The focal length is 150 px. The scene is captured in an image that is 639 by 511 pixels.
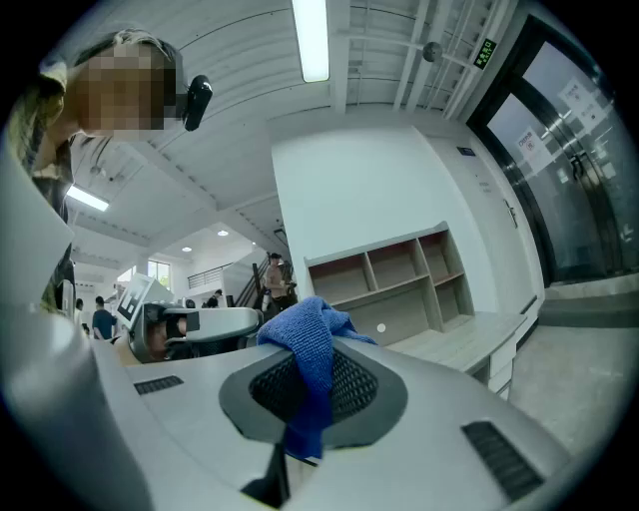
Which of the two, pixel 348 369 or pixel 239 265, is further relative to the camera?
pixel 239 265

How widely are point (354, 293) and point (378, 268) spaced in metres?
0.208

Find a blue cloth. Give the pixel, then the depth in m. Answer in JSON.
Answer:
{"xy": [305, 338], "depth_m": 0.086}

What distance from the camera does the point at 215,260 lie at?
12.498 feet

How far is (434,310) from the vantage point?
2.249 ft

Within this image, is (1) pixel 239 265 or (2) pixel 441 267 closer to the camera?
(2) pixel 441 267

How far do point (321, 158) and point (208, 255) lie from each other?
4.357 meters

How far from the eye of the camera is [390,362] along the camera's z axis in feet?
0.213

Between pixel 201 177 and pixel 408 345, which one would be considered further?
pixel 201 177

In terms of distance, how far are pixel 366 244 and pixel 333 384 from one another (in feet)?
2.864

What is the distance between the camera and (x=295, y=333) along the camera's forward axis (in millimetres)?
87

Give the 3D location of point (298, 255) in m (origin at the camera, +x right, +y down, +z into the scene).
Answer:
(-0.129, -0.016, 0.906)

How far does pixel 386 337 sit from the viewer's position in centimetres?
77.3

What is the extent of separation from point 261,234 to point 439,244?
347.2 cm

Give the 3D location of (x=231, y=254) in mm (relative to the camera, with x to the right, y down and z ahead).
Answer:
(-2512, -132, 3937)

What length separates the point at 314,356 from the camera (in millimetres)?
83

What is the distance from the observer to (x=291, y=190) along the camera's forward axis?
100.6 centimetres

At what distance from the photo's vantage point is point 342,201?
3.154 feet
